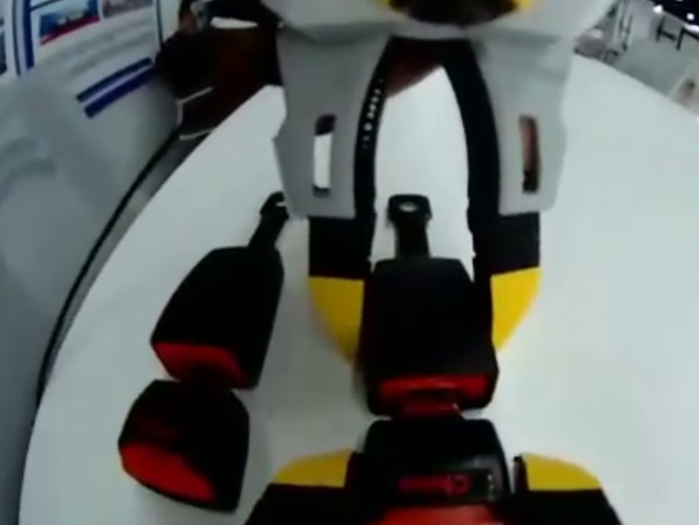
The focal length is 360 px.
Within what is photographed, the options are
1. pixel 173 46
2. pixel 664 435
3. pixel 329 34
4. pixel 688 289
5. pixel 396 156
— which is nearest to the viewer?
pixel 329 34

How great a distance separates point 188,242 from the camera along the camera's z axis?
236 millimetres

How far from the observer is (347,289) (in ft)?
0.425

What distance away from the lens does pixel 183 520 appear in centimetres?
10.6

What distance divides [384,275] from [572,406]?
104 mm

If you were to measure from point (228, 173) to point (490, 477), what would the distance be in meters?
0.304

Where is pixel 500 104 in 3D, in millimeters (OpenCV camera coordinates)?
(43, -49, 93)

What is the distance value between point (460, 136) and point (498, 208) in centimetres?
25.1

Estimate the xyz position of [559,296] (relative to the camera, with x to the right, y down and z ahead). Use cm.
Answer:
(11.5, 1.7, 17.1)

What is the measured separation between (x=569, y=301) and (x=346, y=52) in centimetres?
16.7

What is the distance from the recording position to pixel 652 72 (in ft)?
2.821

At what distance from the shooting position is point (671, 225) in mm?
216

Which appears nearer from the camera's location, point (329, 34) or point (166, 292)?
point (329, 34)

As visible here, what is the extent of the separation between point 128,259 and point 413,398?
0.758 ft

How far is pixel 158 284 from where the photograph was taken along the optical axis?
20.8cm

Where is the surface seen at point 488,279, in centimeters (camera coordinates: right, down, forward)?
(5.1, 0.6, 12.3)

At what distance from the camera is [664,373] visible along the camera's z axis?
125 millimetres

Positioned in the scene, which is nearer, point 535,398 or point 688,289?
point 535,398

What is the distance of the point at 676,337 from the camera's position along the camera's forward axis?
13.8cm

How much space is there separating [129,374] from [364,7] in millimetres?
192

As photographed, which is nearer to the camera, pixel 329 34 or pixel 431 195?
pixel 329 34

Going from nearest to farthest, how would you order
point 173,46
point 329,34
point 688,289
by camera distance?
1. point 329,34
2. point 688,289
3. point 173,46

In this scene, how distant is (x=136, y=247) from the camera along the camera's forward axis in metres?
0.241
